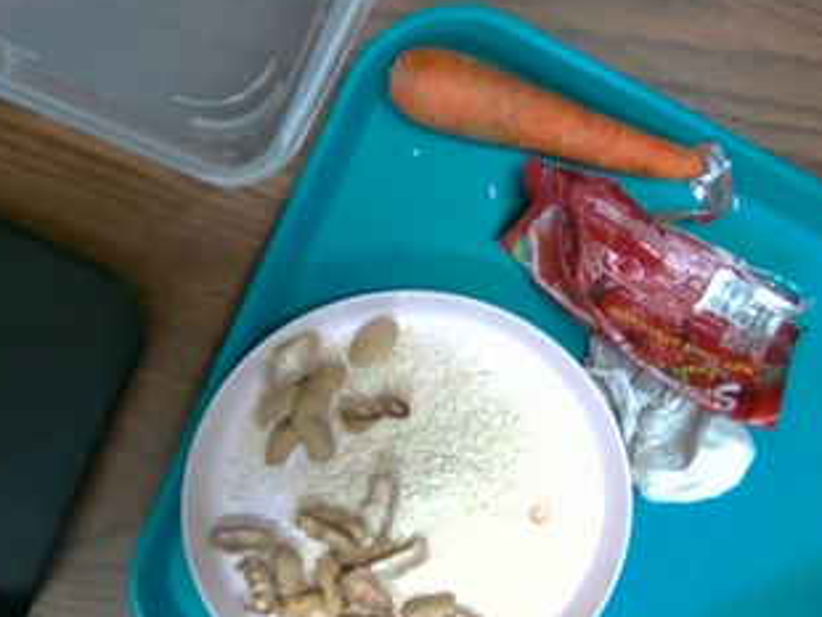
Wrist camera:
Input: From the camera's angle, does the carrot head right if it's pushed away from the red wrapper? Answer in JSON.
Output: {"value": "no"}
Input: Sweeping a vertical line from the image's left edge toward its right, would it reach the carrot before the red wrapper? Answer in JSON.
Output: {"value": "yes"}
